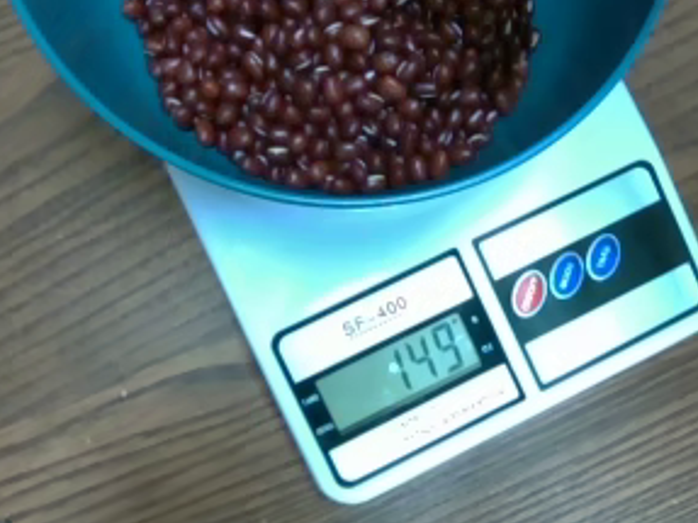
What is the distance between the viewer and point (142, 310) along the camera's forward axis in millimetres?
277

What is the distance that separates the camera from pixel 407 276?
0.846 ft

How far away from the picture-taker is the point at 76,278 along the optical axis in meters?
0.28

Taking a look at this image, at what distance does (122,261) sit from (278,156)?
0.281 feet

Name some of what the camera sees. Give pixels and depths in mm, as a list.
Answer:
- scale [463, 346]: 259 mm

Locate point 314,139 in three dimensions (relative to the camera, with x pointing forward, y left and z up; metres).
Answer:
(0.224, 0.009, 0.034)

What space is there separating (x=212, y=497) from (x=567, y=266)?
0.469ft

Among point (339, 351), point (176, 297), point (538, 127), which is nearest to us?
point (538, 127)

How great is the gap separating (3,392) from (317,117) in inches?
5.71

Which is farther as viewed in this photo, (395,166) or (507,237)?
(507,237)

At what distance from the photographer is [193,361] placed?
27.5 cm

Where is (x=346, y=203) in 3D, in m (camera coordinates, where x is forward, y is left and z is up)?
(0.182, 0.000, 0.013)

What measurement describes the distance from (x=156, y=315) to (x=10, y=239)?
56 millimetres

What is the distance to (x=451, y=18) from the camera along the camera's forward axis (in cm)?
23.5

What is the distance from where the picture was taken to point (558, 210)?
0.26 m

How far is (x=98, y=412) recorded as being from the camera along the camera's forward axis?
0.892ft

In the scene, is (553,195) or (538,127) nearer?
(538,127)

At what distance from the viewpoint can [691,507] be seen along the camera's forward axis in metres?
0.27
